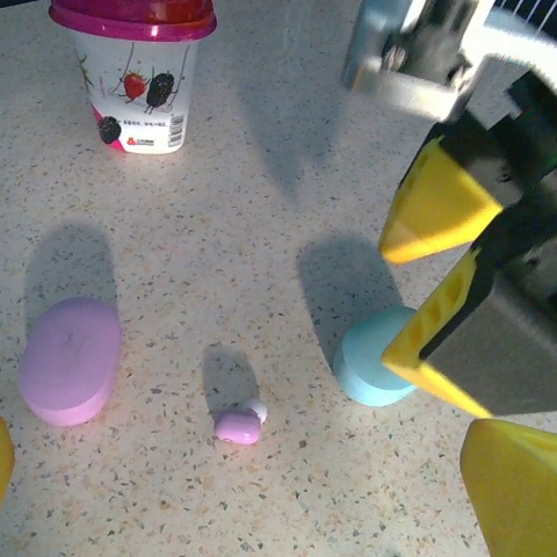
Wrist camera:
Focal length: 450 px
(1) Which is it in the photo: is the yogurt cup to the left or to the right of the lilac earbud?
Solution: Left.
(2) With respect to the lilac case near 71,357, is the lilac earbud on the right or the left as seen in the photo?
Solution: Right.
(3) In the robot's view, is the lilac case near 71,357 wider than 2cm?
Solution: Yes.
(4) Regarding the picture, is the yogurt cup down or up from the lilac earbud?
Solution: Up.
